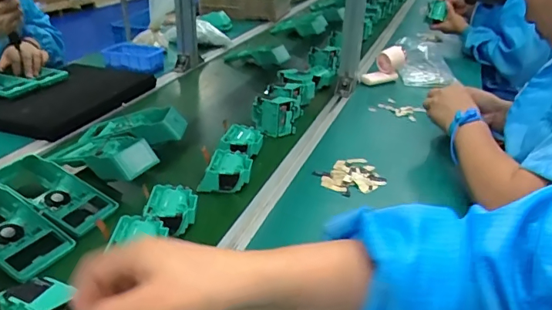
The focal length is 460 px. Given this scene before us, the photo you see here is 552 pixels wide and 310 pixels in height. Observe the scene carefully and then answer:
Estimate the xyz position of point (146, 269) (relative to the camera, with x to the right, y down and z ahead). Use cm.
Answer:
(-8.9, 7.8, 31.7)

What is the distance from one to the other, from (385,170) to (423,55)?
1.210ft

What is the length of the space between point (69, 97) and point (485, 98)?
82.8 centimetres

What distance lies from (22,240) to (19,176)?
15.7cm

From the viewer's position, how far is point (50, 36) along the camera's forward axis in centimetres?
122.0

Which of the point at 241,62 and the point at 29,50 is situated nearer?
the point at 29,50

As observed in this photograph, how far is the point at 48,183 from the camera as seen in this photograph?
0.705 m

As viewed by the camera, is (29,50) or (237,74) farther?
(237,74)

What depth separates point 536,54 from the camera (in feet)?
4.676

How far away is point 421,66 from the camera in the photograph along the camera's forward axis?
1.222 meters

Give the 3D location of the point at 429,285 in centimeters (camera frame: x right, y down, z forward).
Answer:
(11.0, 9.4, 33.3)

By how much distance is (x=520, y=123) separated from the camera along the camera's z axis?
0.746 m

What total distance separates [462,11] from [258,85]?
0.823 m

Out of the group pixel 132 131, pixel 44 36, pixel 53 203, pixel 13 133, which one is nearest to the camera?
pixel 53 203

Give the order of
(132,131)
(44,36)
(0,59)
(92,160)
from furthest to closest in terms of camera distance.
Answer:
(44,36) → (0,59) → (132,131) → (92,160)

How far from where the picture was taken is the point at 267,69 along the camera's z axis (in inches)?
48.22

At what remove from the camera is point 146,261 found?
319mm

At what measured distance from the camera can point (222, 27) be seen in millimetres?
1519

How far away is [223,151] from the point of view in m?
0.753

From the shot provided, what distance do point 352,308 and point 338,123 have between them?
730mm

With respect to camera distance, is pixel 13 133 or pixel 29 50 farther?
pixel 29 50

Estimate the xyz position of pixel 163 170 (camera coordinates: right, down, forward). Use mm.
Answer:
(-192, 27, 788)

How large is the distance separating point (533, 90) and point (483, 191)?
18.8cm
